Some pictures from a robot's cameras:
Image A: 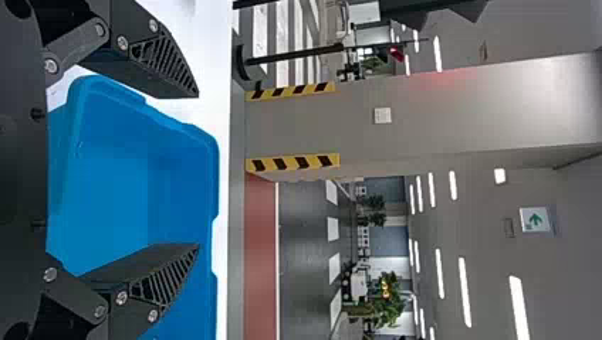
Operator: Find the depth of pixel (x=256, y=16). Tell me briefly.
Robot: The distance from the camera to pixel (x=256, y=16) is 3.17 m.
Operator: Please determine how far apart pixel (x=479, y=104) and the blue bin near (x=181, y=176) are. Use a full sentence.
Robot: The straight-line distance between pixel (x=479, y=104) and the blue bin near (x=181, y=176) is 2.40 m.
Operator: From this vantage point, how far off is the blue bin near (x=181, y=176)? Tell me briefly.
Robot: The blue bin near (x=181, y=176) sits 0.46 m from the camera.
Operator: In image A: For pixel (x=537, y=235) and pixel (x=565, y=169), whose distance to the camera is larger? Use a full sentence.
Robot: Of pixel (x=537, y=235) and pixel (x=565, y=169), the one farther from the camera is pixel (x=537, y=235).
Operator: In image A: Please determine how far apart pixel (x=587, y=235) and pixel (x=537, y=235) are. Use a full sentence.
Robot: The segment joining pixel (x=587, y=235) and pixel (x=537, y=235) has a length of 0.78 m.
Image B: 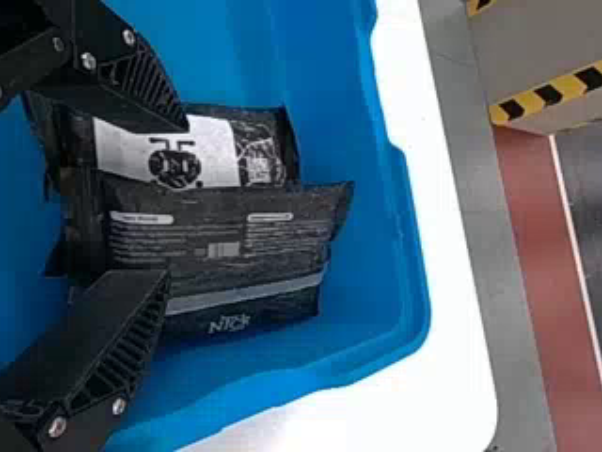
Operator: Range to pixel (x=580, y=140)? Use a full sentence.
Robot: From the viewpoint of this photo, pixel (x=580, y=140) is 3.15 m away.
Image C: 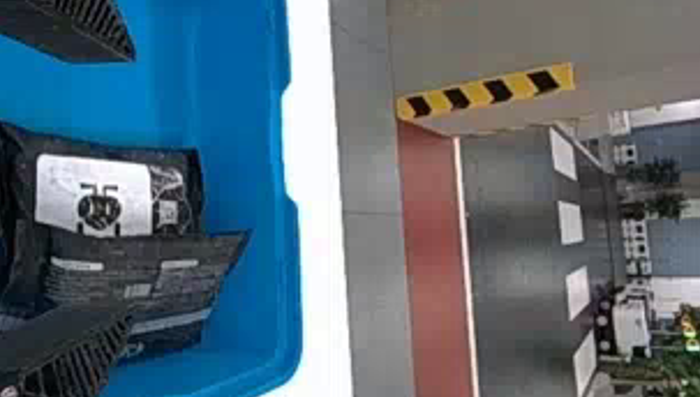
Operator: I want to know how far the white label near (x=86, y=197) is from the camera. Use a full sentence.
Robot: As far as I can tell, the white label near (x=86, y=197) is 0.25 m from the camera.
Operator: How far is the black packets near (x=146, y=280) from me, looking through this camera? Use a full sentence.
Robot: The distance from the camera to the black packets near (x=146, y=280) is 0.26 m.
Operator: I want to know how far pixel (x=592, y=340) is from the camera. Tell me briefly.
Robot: The distance between the lens and pixel (x=592, y=340) is 7.73 m.
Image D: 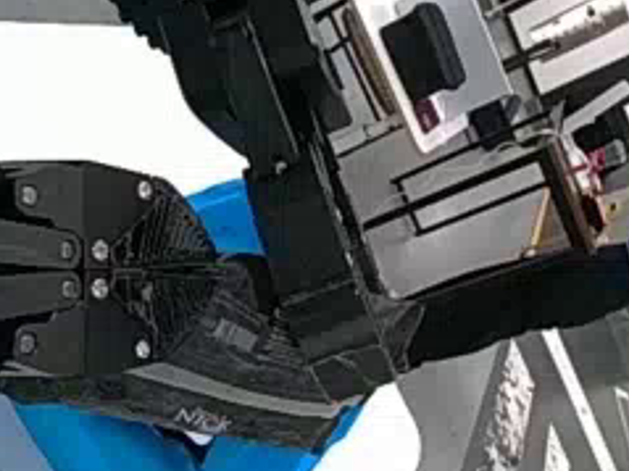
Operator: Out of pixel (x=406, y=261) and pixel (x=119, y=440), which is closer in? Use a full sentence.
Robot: Comparing how far pixel (x=406, y=261) and pixel (x=119, y=440) are from the camera, the nearer is pixel (x=119, y=440).
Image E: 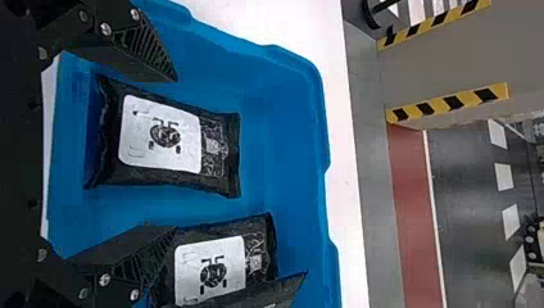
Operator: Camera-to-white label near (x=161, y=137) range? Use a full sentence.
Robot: The estimated depth of the white label near (x=161, y=137) from the camera is 0.23 m.
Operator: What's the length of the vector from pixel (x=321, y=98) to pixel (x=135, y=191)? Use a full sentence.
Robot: Taking depth into account, pixel (x=321, y=98) and pixel (x=135, y=191) are 0.21 m apart.
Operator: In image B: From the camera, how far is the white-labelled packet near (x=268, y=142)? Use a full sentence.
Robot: The white-labelled packet near (x=268, y=142) lies at roughly 0.24 m from the camera.
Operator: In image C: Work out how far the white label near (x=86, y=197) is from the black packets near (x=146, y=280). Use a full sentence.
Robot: distance from the white label near (x=86, y=197) to the black packets near (x=146, y=280) is roughly 0.05 m
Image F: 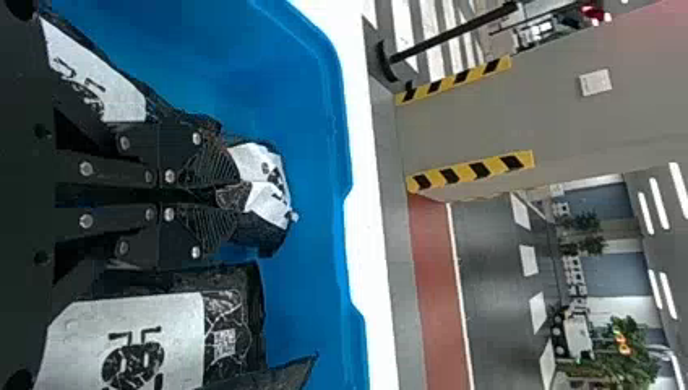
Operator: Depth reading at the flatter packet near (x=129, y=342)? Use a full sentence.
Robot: The photo places the flatter packet near (x=129, y=342) at a depth of 0.15 m.
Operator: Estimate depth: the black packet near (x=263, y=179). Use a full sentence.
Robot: The black packet near (x=263, y=179) lies at roughly 0.23 m from the camera.
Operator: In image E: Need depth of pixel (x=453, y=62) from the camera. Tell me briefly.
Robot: Looking through the camera, pixel (x=453, y=62) is about 1.96 m away.
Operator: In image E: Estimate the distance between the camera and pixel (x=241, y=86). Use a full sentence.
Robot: As far as I can tell, pixel (x=241, y=86) is 0.31 m from the camera.
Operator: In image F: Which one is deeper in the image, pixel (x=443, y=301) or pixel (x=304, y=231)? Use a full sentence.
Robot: Of pixel (x=304, y=231) and pixel (x=443, y=301), the more distant from the viewpoint is pixel (x=443, y=301).
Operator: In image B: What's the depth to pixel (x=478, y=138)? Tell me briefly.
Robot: The z-distance from the camera to pixel (x=478, y=138) is 2.04 m.
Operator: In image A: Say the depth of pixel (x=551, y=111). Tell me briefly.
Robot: Along the camera's viewing axis, pixel (x=551, y=111) is 2.16 m out.
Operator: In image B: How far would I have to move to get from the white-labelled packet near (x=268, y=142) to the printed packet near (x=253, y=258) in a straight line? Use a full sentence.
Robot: From the white-labelled packet near (x=268, y=142) to the printed packet near (x=253, y=258) it is 0.07 m.
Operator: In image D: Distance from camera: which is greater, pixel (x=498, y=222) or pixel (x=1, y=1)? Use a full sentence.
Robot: When pixel (x=498, y=222) and pixel (x=1, y=1) are compared by camera distance, the farther is pixel (x=498, y=222).
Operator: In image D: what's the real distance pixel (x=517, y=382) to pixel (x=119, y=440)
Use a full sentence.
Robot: Measured point to point, pixel (x=517, y=382) and pixel (x=119, y=440) are 3.68 m apart.
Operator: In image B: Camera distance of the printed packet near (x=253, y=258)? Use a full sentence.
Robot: From where the picture was taken, the printed packet near (x=253, y=258) is about 0.20 m away.
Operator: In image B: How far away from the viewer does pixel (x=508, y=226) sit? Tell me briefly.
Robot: The range from the camera to pixel (x=508, y=226) is 2.07 m.
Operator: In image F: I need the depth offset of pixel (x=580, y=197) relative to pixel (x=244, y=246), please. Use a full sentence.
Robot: How much farther pixel (x=580, y=197) is than pixel (x=244, y=246) from the camera: 10.61 m.
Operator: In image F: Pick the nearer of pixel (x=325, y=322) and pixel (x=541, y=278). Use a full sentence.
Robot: Between pixel (x=325, y=322) and pixel (x=541, y=278), the lens is nearest to pixel (x=325, y=322).
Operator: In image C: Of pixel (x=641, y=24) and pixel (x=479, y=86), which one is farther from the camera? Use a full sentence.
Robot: Measured from the camera, the farther of pixel (x=479, y=86) and pixel (x=641, y=24) is pixel (x=479, y=86).
